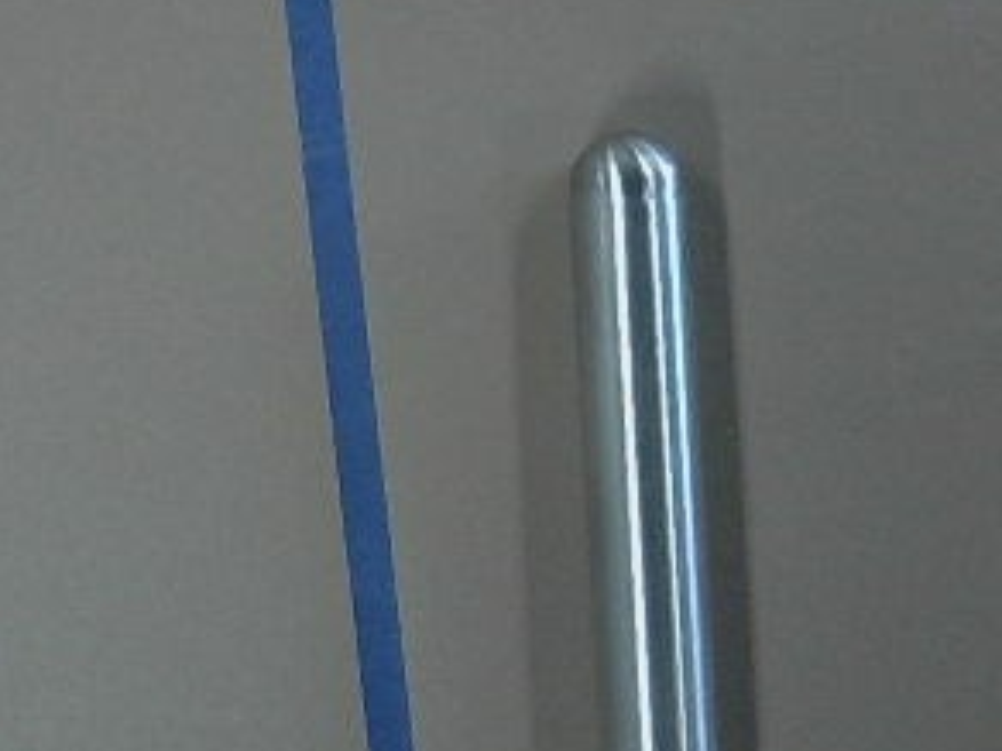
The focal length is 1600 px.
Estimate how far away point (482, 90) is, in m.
0.344
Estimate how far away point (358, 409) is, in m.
0.349
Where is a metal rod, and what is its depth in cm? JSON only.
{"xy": [626, 190], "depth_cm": 33.5}
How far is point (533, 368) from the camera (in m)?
0.349
